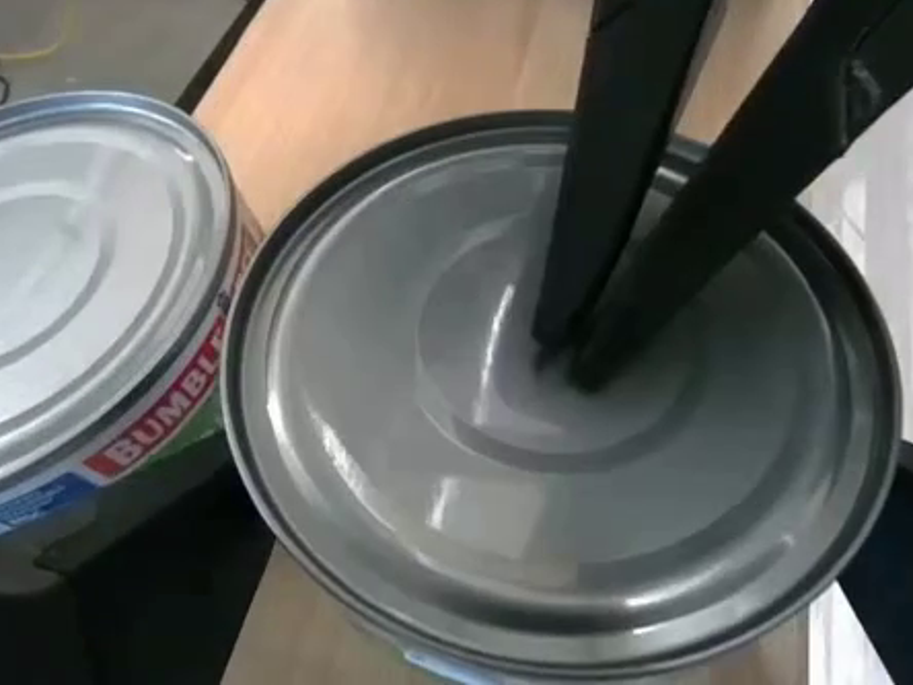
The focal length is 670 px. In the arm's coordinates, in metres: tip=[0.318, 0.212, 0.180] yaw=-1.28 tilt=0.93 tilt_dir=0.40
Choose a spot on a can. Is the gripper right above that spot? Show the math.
Can: pixel (562, 533)
Where the gripper would land: (545, 437)
Gap right in the picture ≈ 0.003 m
Gap up in the picture ≈ -0.022 m
Picture right, in the arm's axes = (cos(yaw), sin(yaw)) = (cos(-1.28), sin(-1.28)) = (0.287, -0.958)
Picture up, in the arm's axes = (-sin(yaw), cos(yaw)) = (0.958, 0.287)
Move = gap right × picture right + gap up × picture up = 0.003 × (0.287, -0.958) + (-0.022) × (0.958, 0.287) = (-0.020, -0.009) m
Target = tip + move = (0.318, 0.212) + (-0.020, -0.009) = (0.298, 0.203) m
Distance to move = √((-0.020)² + (-0.009)²) = 0.022 m
Lined up (within 0.02 m)? 0.022 ≥ 0.02, so no
